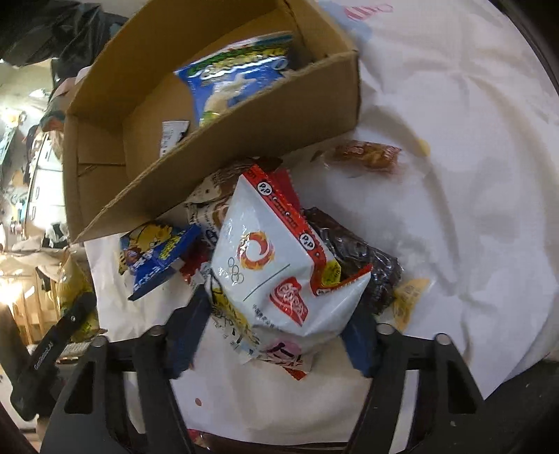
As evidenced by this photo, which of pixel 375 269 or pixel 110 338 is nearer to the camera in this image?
pixel 375 269

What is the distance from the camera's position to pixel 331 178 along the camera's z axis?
0.462 feet

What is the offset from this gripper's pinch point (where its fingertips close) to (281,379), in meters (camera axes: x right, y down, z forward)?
(0.007, 0.082, 0.016)

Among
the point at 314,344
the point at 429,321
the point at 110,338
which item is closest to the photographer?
the point at 314,344

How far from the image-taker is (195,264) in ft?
0.548

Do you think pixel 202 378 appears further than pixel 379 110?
Yes

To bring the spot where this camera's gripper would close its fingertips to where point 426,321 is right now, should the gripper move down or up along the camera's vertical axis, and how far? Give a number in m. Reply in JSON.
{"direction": "down", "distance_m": 0.021}

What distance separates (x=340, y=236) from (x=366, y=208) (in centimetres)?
3.1

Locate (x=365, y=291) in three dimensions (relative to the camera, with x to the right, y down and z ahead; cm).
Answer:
(5.6, 3.5, 11.6)

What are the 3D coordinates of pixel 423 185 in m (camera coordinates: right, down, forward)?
(0.095, -0.029, 0.108)

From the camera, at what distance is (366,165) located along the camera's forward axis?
0.409 feet

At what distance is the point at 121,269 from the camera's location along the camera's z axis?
17.8 cm

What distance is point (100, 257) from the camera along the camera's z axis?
0.334m

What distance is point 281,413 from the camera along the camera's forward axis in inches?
5.57

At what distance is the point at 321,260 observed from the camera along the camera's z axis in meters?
0.077

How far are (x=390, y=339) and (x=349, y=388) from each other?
9.3 cm

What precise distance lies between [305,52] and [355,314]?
0.540 feet

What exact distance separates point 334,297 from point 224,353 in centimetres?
14.9

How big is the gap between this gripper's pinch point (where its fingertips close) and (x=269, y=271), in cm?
5.5

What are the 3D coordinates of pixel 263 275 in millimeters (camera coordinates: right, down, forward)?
(-3, 16, 80)

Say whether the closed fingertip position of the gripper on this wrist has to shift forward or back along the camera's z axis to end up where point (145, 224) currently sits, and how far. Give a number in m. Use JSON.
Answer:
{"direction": "forward", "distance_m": 0.050}

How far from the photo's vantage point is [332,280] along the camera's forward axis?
0.263ft

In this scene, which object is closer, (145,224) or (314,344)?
(314,344)

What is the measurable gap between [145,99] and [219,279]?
11.02 inches

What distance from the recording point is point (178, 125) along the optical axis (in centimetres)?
19.6

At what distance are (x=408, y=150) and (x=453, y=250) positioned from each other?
0.071 meters

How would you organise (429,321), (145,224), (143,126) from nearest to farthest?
(429,321) → (145,224) → (143,126)
